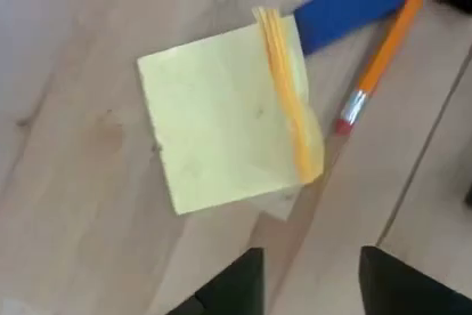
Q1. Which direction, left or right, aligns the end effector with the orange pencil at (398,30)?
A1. right

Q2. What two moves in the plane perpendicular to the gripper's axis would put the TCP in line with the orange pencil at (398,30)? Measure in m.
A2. 0.040 m right and 0.071 m up

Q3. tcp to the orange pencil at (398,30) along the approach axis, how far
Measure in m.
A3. roughly 0.087 m

